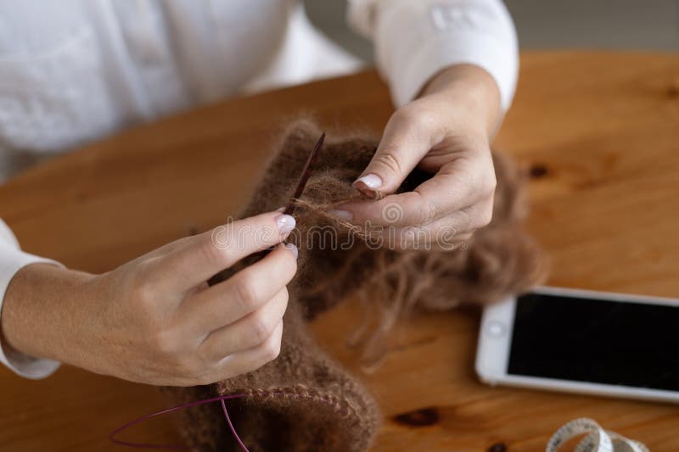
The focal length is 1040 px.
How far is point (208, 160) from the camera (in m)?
0.77
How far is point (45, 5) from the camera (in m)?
0.78
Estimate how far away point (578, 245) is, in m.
0.70
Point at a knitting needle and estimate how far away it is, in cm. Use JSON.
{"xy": [298, 188], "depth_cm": 58.0}
